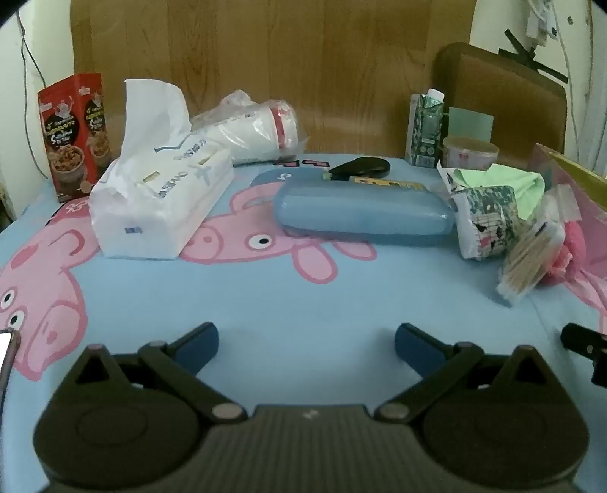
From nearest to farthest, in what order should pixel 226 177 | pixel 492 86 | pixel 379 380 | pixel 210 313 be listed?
pixel 379 380 < pixel 210 313 < pixel 226 177 < pixel 492 86

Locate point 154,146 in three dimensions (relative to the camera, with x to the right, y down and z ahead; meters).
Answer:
(-0.143, -0.104, 0.214)

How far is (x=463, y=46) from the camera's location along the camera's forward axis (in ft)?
1.093

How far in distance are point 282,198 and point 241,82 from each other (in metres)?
0.325

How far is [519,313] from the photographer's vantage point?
16.0 cm

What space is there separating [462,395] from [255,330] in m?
0.116

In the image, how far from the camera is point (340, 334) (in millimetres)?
152

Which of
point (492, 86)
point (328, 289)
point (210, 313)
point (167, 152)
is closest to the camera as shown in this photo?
point (210, 313)

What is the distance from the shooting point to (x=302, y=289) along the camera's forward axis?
0.587ft

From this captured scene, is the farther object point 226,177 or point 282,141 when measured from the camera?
point 282,141

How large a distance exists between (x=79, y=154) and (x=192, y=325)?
1.136 ft

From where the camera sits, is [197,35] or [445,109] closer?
[197,35]

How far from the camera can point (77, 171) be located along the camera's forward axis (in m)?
0.289

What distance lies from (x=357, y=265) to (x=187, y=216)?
0.440 feet

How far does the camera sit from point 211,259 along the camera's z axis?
0.654 ft

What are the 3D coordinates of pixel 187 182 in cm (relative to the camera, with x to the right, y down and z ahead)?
(-10.0, -6.3, 20.7)

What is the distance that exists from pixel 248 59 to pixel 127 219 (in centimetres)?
35.3

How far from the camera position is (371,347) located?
0.476 ft

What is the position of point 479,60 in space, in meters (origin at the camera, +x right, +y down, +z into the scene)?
(0.295, -0.355, 0.336)

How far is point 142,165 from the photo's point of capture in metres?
0.188

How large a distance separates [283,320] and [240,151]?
0.864ft

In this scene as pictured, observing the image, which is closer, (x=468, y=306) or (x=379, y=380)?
(x=379, y=380)

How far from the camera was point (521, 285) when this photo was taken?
0.519 feet
